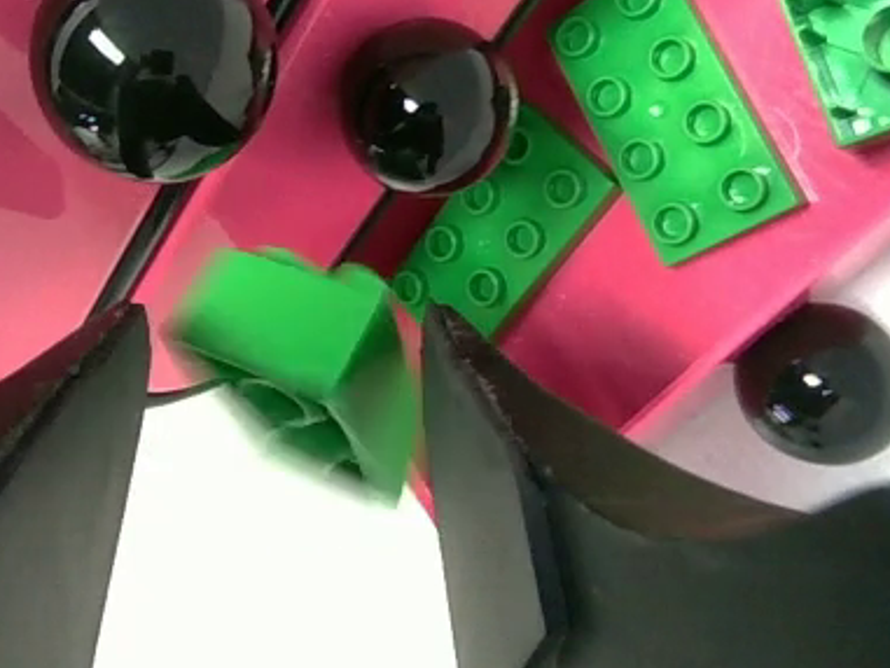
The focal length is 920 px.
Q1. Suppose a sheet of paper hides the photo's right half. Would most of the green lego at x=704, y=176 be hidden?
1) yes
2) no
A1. 1

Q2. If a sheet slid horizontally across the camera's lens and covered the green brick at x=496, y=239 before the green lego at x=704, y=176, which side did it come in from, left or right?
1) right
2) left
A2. 2

